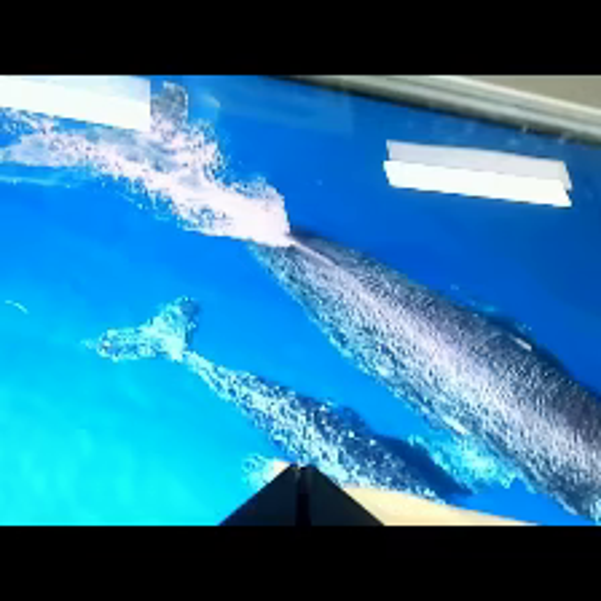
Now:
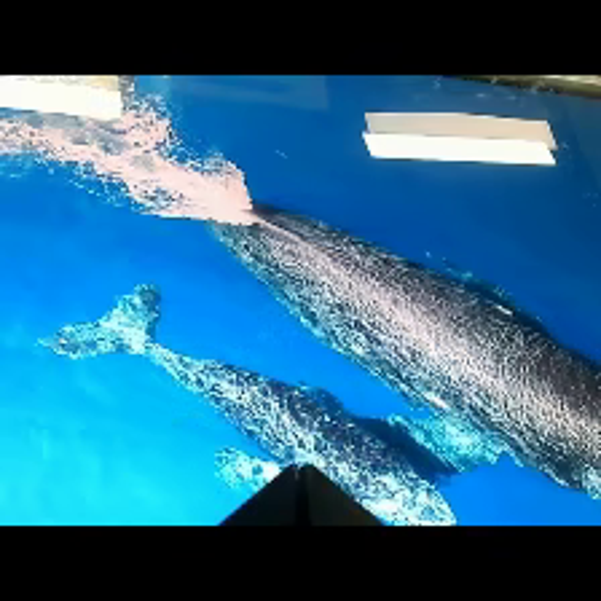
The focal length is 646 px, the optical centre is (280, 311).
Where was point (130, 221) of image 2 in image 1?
[173, 236]
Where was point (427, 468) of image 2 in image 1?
[444, 487]
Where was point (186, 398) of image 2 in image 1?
[218, 406]
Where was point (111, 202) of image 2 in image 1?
[158, 217]
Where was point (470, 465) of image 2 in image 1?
[485, 488]
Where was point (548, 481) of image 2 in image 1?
[557, 508]
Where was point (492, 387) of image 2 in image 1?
[509, 416]
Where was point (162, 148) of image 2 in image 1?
[209, 170]
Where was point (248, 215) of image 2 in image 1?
[285, 238]
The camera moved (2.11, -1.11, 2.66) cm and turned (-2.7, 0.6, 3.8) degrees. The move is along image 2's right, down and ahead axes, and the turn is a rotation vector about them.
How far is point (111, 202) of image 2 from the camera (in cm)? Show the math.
Same point in image 1: (158, 217)
Lens distortion: small
Corrected for the turn = (158, 217) rotated by (2.7, -0.6, -3.8) degrees = (143, 194)
Shift in x = 143 - 111 = 32 px
Pixels from centre = 143 - 280 = -137 px
Depth = (focal length × move right - pixels from centre × move ahead) / shift = (646 × 2.11 - (-137) × 2.66) / 32 = (1363.06 - (-364.42)) / 32 = 1727.48 / 32 = 54.0 cm
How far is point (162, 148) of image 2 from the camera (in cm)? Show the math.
Same point in image 1: (209, 170)
Lens distortion: small
Corrected for the turn = (209, 170) rotated by (2.7, -0.6, -3.8) degrees = (191, 143)
Shift in x = 191 - 162 = 29 px
Pixels from centre = 191 - 280 = -89 px
Depth = (focal length × move right - pixels from centre × move ahead) / shift = (646 × 2.11 - (-89) × 2.66) / 29 = (1363.06 - (-236.74)) / 29 = 1599.8 / 29 = 55.2 cm
